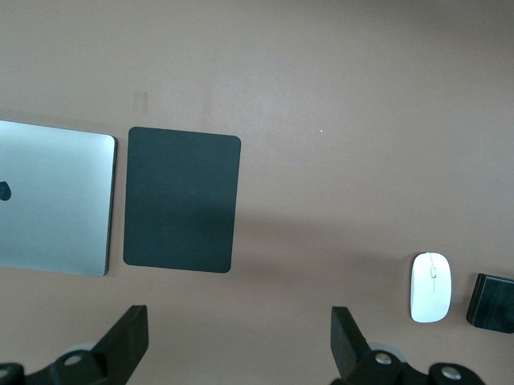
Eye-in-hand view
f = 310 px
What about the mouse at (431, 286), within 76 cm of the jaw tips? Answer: yes
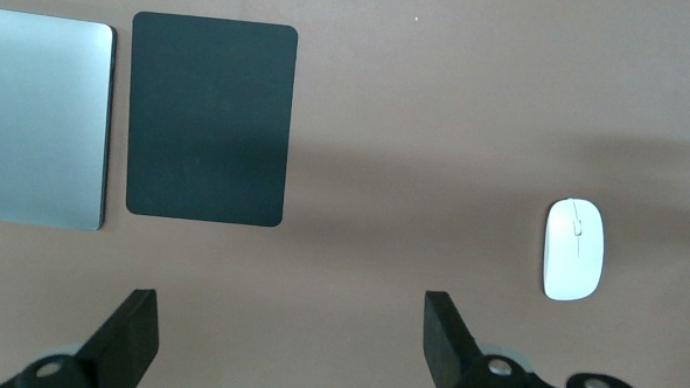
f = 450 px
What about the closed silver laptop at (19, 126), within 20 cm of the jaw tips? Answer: no
